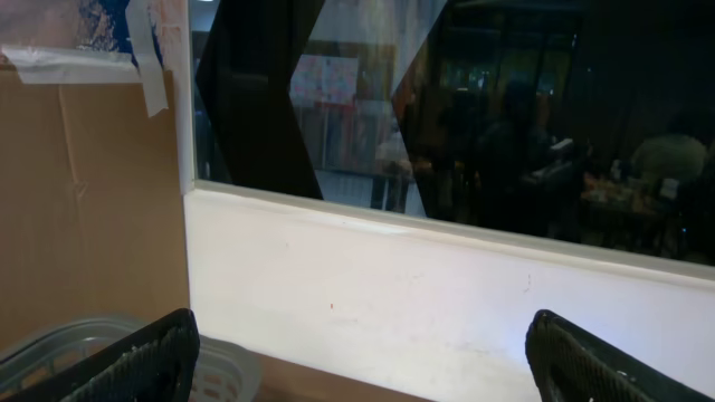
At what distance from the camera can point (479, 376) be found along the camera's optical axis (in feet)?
2.353

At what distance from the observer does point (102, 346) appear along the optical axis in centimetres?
48.0

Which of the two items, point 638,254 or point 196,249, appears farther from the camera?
point 196,249

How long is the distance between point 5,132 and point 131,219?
0.237m

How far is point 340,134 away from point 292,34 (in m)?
0.205

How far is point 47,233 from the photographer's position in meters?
0.510

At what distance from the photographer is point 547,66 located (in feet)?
1.900

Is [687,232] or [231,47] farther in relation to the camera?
[231,47]

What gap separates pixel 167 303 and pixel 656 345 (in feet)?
3.076

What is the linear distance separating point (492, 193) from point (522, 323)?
248mm

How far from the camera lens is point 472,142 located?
0.640 metres

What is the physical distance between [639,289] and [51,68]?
951 millimetres

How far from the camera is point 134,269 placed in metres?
0.672

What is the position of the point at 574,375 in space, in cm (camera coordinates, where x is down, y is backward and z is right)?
(3.7, -7.7, 4.6)

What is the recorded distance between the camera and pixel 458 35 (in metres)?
0.601

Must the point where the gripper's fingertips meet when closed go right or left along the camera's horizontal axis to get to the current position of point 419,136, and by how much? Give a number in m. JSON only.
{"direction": "right", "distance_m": 0.110}

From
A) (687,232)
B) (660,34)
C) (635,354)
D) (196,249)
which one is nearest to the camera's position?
(660,34)

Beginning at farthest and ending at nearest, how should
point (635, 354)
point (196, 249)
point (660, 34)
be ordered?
1. point (196, 249)
2. point (635, 354)
3. point (660, 34)

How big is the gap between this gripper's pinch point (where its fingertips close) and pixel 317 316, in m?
0.719

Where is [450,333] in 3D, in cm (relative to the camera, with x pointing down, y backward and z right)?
(25.8, -70.9, 17.8)

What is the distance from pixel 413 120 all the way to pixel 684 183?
44.4cm

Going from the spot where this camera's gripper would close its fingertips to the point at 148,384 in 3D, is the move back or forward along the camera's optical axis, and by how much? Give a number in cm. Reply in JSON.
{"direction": "back", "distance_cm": 1.9}

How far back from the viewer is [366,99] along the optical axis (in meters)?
0.668

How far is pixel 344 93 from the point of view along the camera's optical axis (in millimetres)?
676

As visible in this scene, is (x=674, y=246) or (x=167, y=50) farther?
(x=167, y=50)

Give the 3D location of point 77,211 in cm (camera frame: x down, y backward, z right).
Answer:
(1.5, -54.8, -43.1)

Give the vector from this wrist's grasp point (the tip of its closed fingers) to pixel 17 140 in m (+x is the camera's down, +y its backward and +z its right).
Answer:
(-0.112, -0.363, -0.436)
